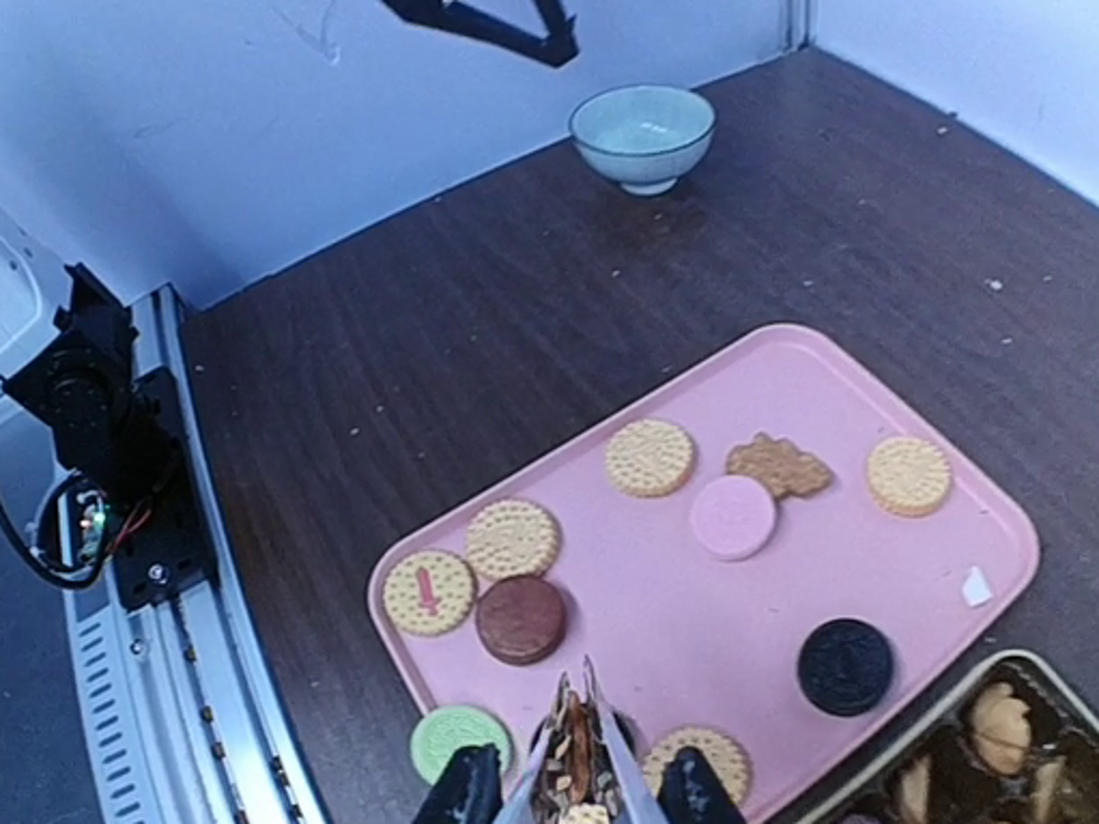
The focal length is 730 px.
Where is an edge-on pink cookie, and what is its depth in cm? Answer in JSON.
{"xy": [732, 510], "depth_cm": 36.2}
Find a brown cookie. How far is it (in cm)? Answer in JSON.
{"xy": [768, 461], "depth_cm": 37.9}
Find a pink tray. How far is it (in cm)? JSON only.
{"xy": [693, 637], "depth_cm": 33.2}
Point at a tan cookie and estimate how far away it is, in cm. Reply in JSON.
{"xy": [431, 586], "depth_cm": 36.3}
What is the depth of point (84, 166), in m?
0.48
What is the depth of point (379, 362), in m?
0.48
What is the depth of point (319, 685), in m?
0.34
